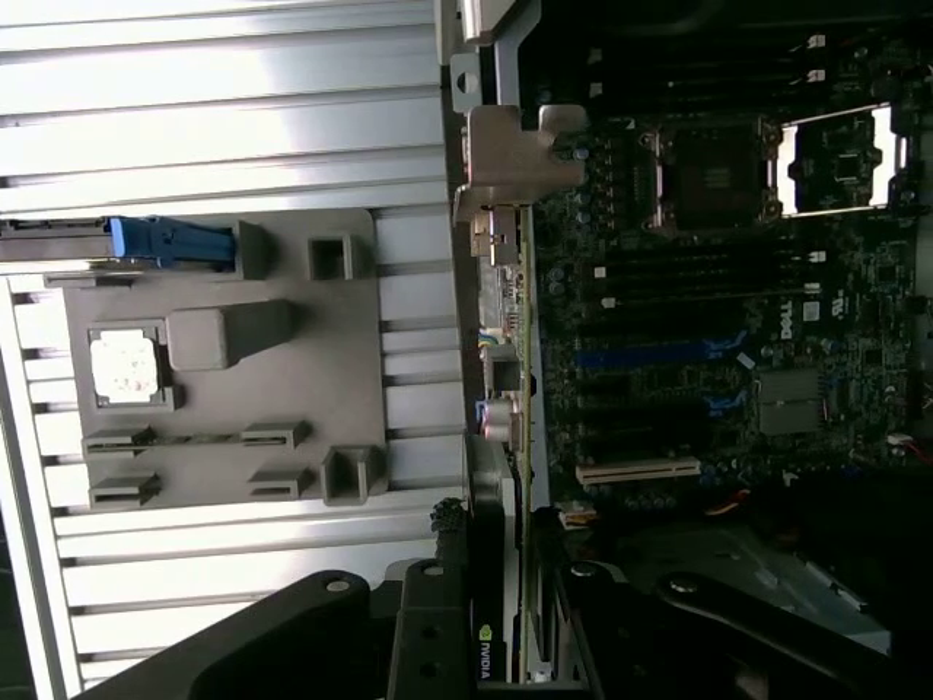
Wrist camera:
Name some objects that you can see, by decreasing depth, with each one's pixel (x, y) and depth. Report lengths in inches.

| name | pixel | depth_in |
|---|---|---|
| blue black plastic part | [637, 356] | 15.8 |
| computer motherboard | [728, 299] | 15.7 |
| blue black plastic part | [166, 241] | 11.0 |

